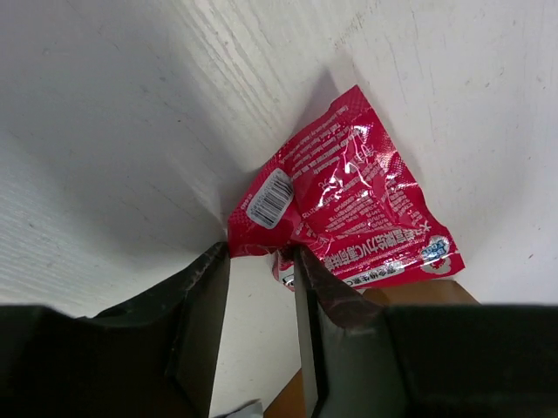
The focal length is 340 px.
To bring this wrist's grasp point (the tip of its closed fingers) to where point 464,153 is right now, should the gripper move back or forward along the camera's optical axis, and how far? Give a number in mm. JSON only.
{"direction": "forward", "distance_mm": 34}

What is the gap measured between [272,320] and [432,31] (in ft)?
0.56

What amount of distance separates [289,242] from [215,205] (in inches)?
1.35

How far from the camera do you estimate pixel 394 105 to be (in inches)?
5.55

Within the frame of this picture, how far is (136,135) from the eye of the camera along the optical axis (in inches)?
4.13

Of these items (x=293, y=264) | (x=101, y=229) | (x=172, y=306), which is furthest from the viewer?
(x=293, y=264)

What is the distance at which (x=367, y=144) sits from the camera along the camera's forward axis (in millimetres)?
127

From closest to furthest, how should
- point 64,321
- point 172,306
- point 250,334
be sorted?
point 64,321, point 172,306, point 250,334

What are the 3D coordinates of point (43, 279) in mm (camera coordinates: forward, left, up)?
(124, 84, -24)

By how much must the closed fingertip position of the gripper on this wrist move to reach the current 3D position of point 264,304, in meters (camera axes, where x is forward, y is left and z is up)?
(0.047, -0.001, -0.036)

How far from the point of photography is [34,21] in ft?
0.26

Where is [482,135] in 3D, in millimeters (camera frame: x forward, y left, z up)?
(180, -112, 41)

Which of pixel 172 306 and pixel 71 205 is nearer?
pixel 172 306

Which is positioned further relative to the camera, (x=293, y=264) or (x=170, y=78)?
(x=293, y=264)

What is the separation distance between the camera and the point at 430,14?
0.396 feet

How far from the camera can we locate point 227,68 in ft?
0.34

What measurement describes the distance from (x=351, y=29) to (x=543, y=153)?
187mm

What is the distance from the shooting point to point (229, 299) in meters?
0.18

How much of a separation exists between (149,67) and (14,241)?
72mm

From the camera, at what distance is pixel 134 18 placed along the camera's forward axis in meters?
0.09

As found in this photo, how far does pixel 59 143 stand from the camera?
0.10 m

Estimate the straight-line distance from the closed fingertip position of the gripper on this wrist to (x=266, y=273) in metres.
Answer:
0.03

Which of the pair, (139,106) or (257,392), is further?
(257,392)

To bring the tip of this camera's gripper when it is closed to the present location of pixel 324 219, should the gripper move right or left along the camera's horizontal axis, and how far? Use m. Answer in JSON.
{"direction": "right", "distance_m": 0.026}

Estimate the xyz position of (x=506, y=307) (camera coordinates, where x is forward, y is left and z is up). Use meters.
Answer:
(0.034, -0.024, -0.010)

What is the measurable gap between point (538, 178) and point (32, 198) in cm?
29.7

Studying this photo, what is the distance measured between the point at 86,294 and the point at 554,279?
0.55 metres
